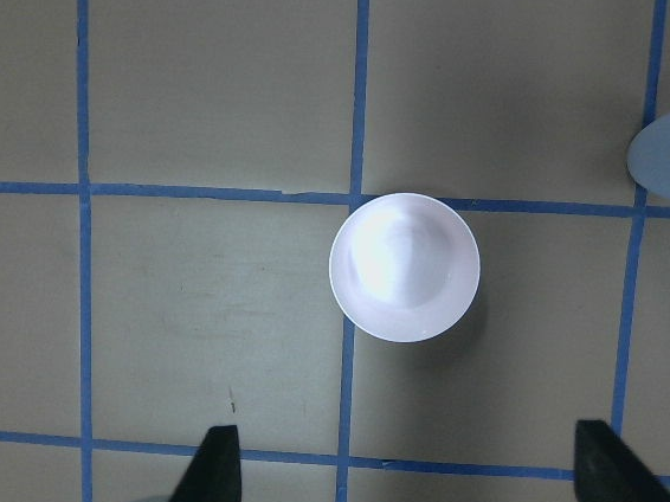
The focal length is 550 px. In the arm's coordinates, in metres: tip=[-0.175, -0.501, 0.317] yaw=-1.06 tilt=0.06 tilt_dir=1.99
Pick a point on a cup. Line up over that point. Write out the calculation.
Cup: pixel (403, 262)
Where the gripper would land: (395, 267)
Gap right in the image ≈ 0.006 m
Gap up in the image ≈ 0.005 m
Image right, in the arm's axes = (cos(yaw), sin(yaw)) = (cos(-1.06), sin(-1.06)) = (0.489, -0.872)
Image up, in the arm's axes = (-sin(yaw), cos(yaw)) = (0.872, 0.489)
Move = gap right × image right + gap up × image up = 0.006 × (0.489, -0.872) + 0.005 × (0.872, 0.489) = (0.007, -0.003) m
Goal = tip + move = (-0.175, -0.501) + (0.007, -0.003) = (-0.168, -0.504) m
Length of the move = √(0.007² + (-0.003)²) = 0.008 m
Lined up already (within 0.02 m)? 0.008 < 0.02, so yes
